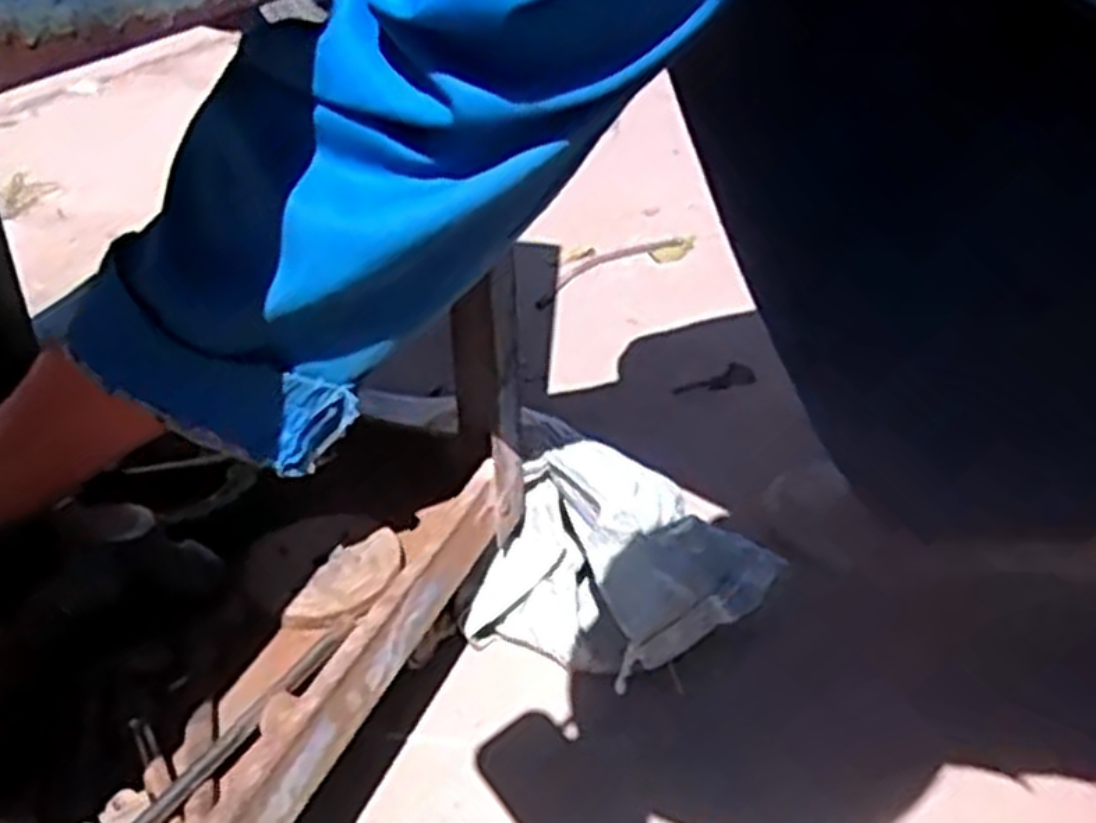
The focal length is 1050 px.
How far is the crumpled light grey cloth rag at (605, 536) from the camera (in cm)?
58.4
